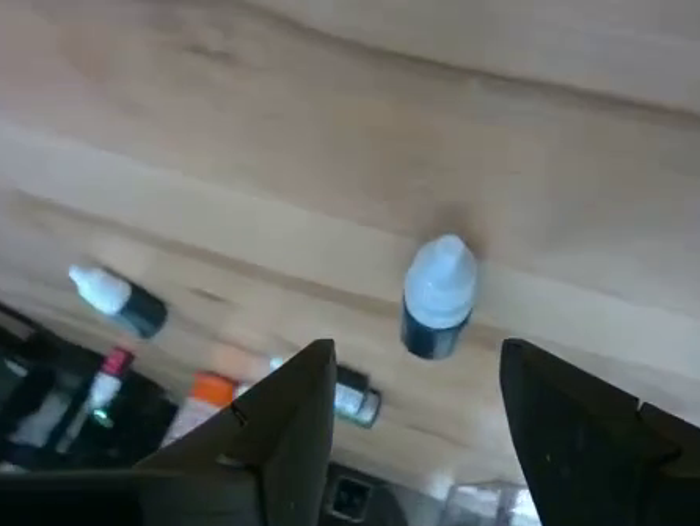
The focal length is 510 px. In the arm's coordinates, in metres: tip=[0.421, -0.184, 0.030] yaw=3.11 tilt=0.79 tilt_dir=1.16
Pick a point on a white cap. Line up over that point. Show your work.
White cap: at (440, 281)
Spot straight below the gripper: (456, 290)
Offset right in the image ≈ -0.003 m
Offset up in the image ≈ 0.002 m
Image right, in the arm's axes = (cos(yaw), sin(yaw)) = (cos(3.11), sin(3.11)) = (-1.000, 0.032)
Image up, in the arm's axes = (-sin(yaw), cos(yaw)) = (-0.032, -1.000)
Move = offset right × image right + offset up × image up = -0.003 × (-1.000, 0.032) + 0.002 × (-0.032, -1.000) = (0.003, -0.002) m
Goal = tip + move = (0.421, -0.184) + (0.003, -0.002) = (0.424, -0.186) m
Distance to move = √(0.003² + (-0.002)²) = 0.004 m
Lined up before the move (within 0.02 m)? 0.004 < 0.02, so yes
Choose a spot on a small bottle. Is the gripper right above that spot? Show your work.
Small bottle: at (123, 300)
Spot straight below the gripper: (456, 290)
Offset right in the image ≈ -0.146 m
Offset up in the image ≈ -0.109 m
Image right, in the arm's axes = (cos(yaw), sin(yaw)) = (cos(3.11), sin(3.11)) = (-1.000, 0.032)
Image up, in the arm's axes = (-sin(yaw), cos(yaw)) = (-0.032, -1.000)
Move = offset right × image right + offset up × image up = -0.146 × (-1.000, 0.032) + (-0.109) × (-0.032, -1.000) = (0.149, 0.104) m
Goal = tip + move = (0.421, -0.184) + (0.149, 0.104) = (0.570, -0.080) m
Distance to move = √(0.149² + 0.104²) = 0.182 m
Lined up (within 0.02 m)? 0.182 ≥ 0.02, so no
